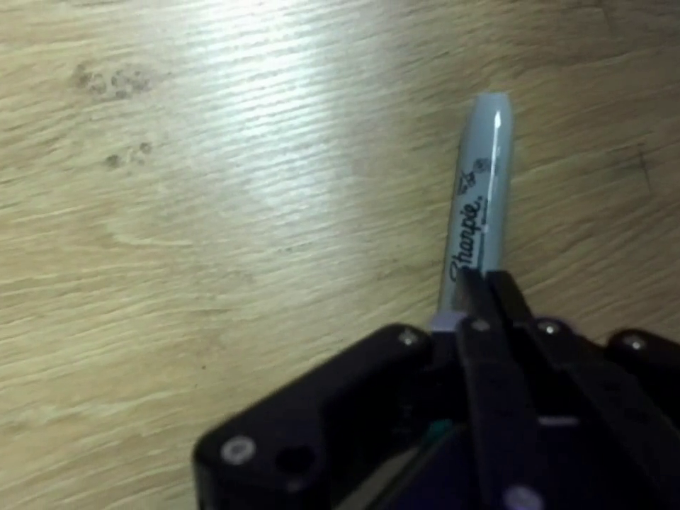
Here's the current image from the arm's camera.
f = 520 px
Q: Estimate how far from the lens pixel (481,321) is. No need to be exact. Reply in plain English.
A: The image puts pixel (481,321) at a depth of 0.13 m.
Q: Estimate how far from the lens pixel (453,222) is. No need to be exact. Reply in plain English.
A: The image puts pixel (453,222) at a depth of 0.18 m.
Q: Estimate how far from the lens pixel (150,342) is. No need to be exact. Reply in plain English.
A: The image puts pixel (150,342) at a depth of 0.18 m.
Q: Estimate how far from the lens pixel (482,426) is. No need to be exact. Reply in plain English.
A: The image puts pixel (482,426) at a depth of 0.08 m.
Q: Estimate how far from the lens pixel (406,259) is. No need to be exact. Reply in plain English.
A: The image puts pixel (406,259) at a depth of 0.19 m.
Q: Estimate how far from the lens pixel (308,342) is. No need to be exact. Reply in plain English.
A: The image puts pixel (308,342) at a depth of 0.19 m.
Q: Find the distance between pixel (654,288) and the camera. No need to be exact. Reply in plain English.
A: Seen from the camera, pixel (654,288) lies at a depth of 0.20 m.
